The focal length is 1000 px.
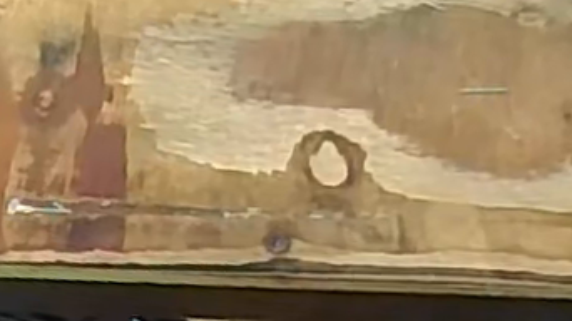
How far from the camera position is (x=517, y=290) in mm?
354

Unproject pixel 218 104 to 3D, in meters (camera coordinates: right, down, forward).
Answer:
(-0.026, -0.021, 0.374)

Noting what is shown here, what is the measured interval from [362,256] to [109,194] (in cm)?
9.1

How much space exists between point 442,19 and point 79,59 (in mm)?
144

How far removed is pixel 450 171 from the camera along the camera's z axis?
1.202 ft

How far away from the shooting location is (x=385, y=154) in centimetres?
36.7

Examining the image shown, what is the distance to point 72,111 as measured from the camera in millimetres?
367

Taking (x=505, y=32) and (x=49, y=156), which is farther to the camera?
(x=505, y=32)

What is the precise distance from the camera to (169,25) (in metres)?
0.390

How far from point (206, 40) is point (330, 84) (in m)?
0.051

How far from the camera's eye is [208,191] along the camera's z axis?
354 mm

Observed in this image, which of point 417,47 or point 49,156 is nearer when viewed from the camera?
point 49,156

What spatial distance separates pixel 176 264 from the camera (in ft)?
1.126

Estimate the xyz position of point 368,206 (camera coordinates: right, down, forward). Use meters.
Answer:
(0.029, 0.016, 0.356)

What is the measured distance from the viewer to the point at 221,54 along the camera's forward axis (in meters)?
0.386

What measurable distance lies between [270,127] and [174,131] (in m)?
0.035

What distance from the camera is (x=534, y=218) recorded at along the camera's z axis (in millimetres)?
359

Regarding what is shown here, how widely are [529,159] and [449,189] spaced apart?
0.033 m

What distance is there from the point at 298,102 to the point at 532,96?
8.9 centimetres

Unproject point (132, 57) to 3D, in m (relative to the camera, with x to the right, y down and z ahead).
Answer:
(-0.059, -0.040, 0.381)

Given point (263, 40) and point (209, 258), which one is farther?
point (263, 40)
